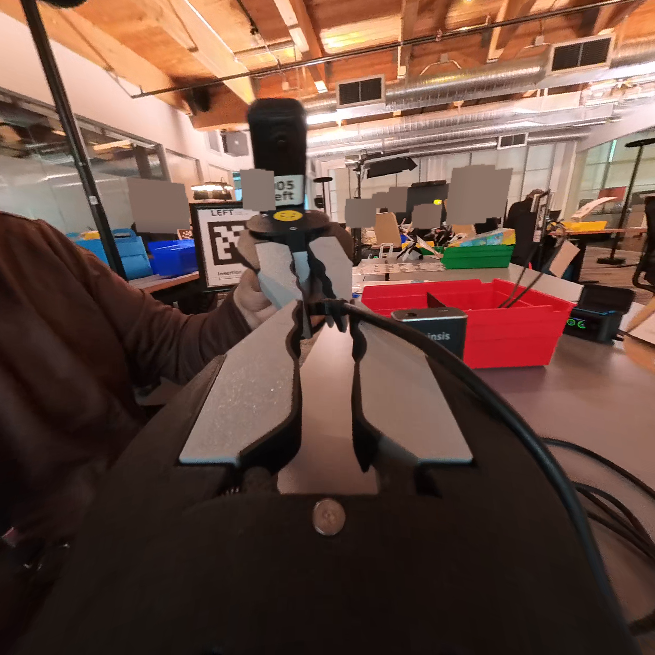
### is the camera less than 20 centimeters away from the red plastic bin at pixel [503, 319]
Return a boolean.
false

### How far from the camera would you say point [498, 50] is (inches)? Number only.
146

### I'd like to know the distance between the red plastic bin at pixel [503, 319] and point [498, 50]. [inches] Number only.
212

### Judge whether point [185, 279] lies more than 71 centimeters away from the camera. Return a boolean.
true

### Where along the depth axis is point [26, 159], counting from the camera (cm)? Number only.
301

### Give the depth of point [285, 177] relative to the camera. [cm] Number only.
24

